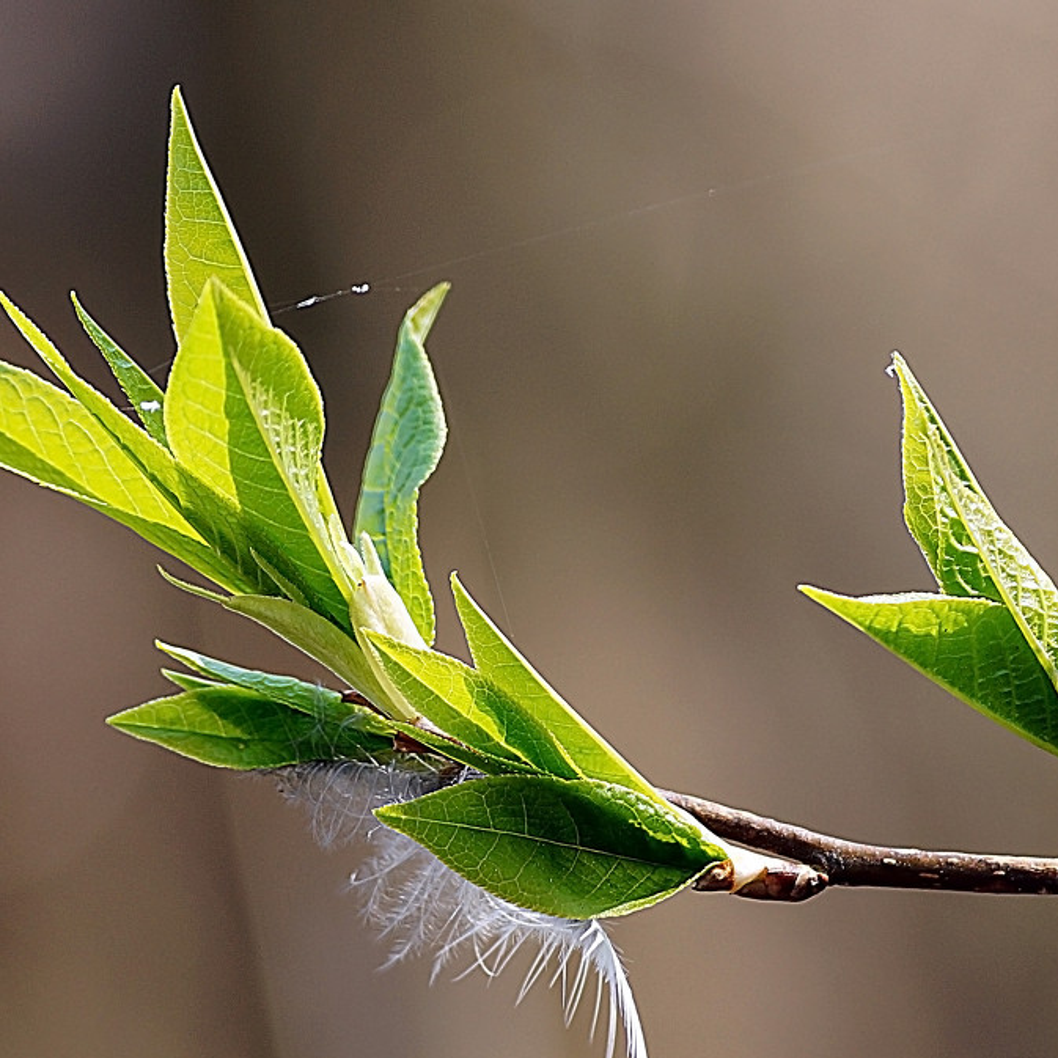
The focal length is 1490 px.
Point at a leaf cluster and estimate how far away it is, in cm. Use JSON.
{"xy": [316, 569], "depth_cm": 8.7}
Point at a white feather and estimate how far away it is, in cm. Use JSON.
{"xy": [469, 917], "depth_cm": 11.0}
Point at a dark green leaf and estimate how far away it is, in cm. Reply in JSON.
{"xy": [981, 546], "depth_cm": 8.7}
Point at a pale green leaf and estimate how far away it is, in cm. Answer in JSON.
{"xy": [38, 440], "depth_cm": 8.1}
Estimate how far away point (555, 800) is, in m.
0.084
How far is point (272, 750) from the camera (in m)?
0.093
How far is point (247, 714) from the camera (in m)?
0.094
